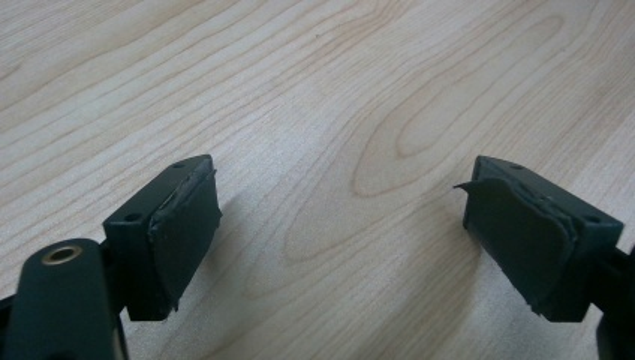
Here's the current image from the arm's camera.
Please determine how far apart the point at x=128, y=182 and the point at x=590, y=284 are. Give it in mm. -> That's roughly 126 mm.
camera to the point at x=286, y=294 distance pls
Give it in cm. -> It's about 9.4 cm away.
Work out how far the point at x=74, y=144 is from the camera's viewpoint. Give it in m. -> It's roughly 0.115 m from the lens.
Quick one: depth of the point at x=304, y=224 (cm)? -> I'd estimate 10.3 cm.
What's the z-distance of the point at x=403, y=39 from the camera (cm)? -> Looks like 13.6 cm.
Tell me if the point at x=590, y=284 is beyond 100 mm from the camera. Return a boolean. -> False
